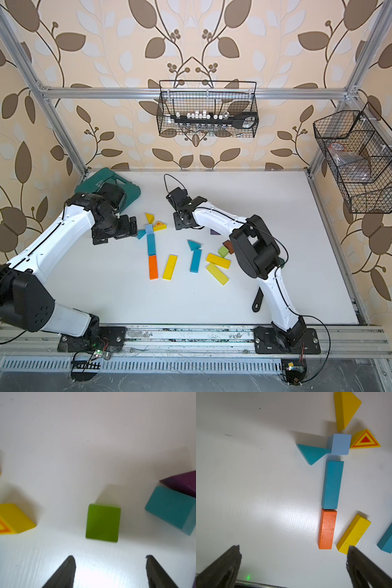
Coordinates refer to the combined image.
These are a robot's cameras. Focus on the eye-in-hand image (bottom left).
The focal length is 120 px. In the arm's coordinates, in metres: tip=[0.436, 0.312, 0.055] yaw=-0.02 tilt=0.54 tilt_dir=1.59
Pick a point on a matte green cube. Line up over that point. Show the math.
Matte green cube: at (102, 523)
Going straight down, the gripper lands at: (109, 546)
Error right in the image ≈ -0.006 m
Error up in the image ≈ 0.029 m
Image right, in the arm's axes = (cos(yaw), sin(yaw)) = (cos(-0.02), sin(-0.02)) = (1.000, -0.020)
Image up, in the arm's axes = (-sin(yaw), cos(yaw)) = (0.020, 1.000)
Move = error right × image right + error up × image up = -0.006 × (1.000, -0.020) + 0.029 × (0.020, 1.000) = (-0.005, 0.029) m
New position = tip + move = (0.436, 0.312) + (-0.005, 0.029) = (0.431, 0.341) m
Distance to move = √((-0.005)² + 0.029²) = 0.029 m
Lined up already (within 0.02 m)? 0.029 ≥ 0.02, so no
